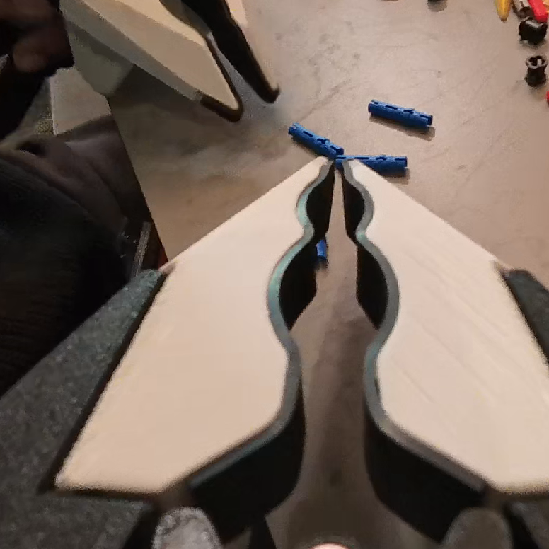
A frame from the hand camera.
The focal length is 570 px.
Pixel column 446, row 71 appears at a camera distance of 7.7 inches.
Relative to the camera, pixel column 188, row 146 sits at a depth of 8.7 inches.
The distance from the camera to pixel column 400, row 88 is 7.8 inches.
The direct distance between pixel column 400, row 88 and pixel column 446, row 71 works out to 0.7 inches.
